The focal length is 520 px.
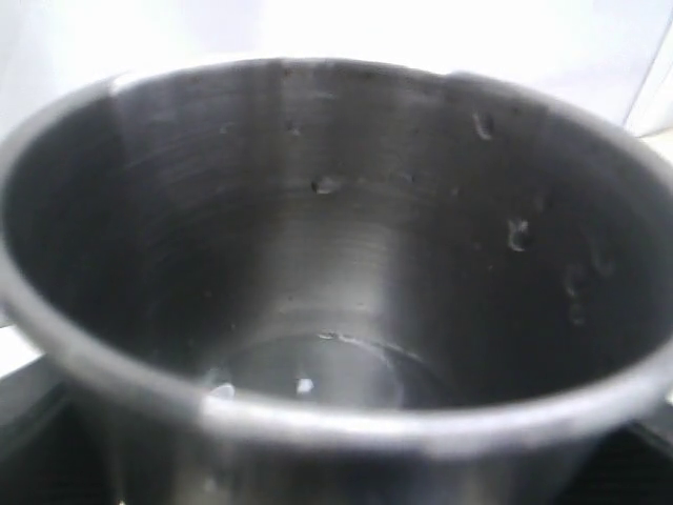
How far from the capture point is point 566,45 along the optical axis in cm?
54.6

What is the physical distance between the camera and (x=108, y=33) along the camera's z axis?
12.47 inches

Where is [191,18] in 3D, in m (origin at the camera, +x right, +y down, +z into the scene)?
(-0.093, -0.137, 0.339)

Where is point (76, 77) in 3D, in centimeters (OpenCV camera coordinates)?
(-15.8, -9.3, 32.0)

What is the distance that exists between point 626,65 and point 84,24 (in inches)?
23.16

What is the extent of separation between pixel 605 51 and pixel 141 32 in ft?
1.644

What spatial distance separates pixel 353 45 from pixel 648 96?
45.8cm

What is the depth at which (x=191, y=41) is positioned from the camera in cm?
34.7

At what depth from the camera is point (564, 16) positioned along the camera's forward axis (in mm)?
519

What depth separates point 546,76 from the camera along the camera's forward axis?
55.7 cm

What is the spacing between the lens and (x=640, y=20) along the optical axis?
587 mm

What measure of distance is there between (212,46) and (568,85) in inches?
16.42

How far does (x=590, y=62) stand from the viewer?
1.913ft

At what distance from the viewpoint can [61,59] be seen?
31.0 centimetres

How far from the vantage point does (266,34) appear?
37.2 centimetres

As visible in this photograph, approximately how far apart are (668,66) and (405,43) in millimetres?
415

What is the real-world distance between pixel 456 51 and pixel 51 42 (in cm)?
32.9

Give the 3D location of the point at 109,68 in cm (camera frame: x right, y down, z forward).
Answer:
(-14.1, -10.1, 32.8)
